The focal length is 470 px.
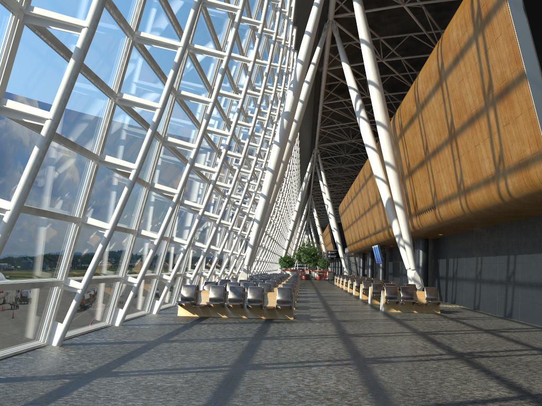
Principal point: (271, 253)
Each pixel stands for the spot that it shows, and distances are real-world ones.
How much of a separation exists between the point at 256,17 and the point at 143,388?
15.0 meters

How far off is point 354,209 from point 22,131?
32.5m

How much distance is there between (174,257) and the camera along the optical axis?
578 inches

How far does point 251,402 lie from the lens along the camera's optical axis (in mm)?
4987

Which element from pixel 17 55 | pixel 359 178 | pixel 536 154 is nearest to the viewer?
pixel 17 55

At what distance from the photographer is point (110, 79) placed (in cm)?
785

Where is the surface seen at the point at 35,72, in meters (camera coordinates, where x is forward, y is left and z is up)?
(5.98, 3.02, 2.32)

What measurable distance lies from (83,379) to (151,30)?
6.57 m

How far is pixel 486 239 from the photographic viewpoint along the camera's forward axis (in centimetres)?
1670

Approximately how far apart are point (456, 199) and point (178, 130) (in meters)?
8.51

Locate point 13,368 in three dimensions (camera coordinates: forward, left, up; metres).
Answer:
(6.27, 3.46, -1.54)

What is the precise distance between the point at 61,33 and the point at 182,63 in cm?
482

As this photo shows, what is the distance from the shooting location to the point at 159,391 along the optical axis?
5288 mm

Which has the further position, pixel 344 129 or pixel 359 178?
pixel 344 129

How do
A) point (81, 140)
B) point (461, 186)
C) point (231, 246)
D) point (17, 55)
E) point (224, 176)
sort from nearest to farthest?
point (17, 55), point (81, 140), point (461, 186), point (224, 176), point (231, 246)

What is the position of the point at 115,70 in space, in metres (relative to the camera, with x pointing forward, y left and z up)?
(7.94, 2.64, 3.13)

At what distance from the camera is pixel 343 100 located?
37790mm

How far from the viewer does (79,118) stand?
23.8ft

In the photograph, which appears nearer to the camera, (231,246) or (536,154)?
(536,154)

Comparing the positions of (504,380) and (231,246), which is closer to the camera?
(504,380)

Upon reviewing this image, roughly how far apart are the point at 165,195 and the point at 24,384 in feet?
23.6

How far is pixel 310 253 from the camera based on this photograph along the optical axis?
52.8 meters

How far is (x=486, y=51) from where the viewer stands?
34.0 feet
